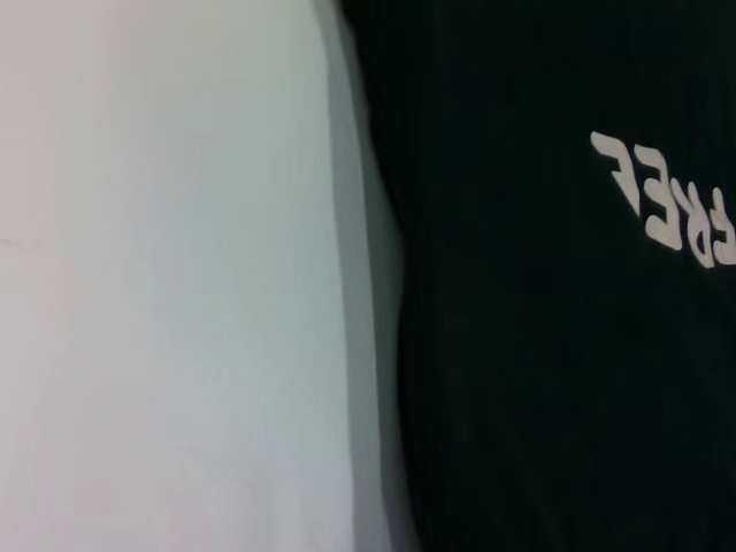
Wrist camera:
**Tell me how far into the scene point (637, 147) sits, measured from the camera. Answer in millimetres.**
352 millimetres

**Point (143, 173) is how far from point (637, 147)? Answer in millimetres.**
265 millimetres

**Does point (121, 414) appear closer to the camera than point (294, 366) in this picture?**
Yep

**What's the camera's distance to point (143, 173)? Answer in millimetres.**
172 millimetres

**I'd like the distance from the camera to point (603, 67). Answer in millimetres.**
350 millimetres

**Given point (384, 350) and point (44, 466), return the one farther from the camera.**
Point (384, 350)

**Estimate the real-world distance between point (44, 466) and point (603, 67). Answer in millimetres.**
312 millimetres

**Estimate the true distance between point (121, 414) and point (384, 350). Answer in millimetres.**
83 millimetres

